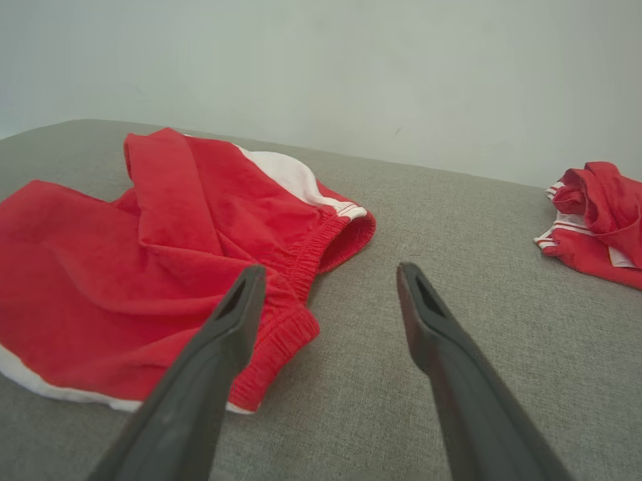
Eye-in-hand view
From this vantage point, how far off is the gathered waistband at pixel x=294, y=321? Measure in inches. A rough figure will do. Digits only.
6
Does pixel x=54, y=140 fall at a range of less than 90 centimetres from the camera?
yes
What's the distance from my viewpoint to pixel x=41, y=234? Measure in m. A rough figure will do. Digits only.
0.25
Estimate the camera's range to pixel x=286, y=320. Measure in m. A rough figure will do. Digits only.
0.14
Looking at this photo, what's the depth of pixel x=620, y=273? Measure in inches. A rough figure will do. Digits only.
9
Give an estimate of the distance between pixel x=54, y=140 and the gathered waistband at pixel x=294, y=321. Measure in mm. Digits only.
466
